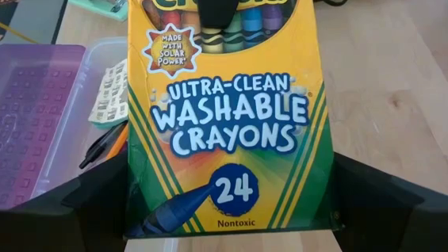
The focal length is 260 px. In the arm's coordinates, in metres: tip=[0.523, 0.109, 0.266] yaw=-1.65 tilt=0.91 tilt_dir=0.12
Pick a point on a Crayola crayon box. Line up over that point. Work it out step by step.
Crayola crayon box: pixel (231, 153)
Spot straight below the gripper: (227, 156)
Error right in the image ≈ 0.006 m
Error up in the image ≈ -0.009 m
Image right, in the arm's axes = (cos(yaw), sin(yaw)) = (cos(-1.65), sin(-1.65)) = (-0.079, -0.997)
Image up, in the arm's axes = (-sin(yaw), cos(yaw)) = (0.997, -0.079)
Move = error right * image right + error up * image up = 0.006 * (-0.079, -0.997) + (-0.009) * (0.997, -0.079) = (-0.009, -0.005) m
New position = tip + move = (0.523, 0.109) + (-0.009, -0.005) = (0.514, 0.104) m
Length of the move = sqrt((-0.009)^2 + (-0.005)^2) = 0.010 m
Lined up before moving (within 0.02 m)? 0.010 < 0.02, so yes
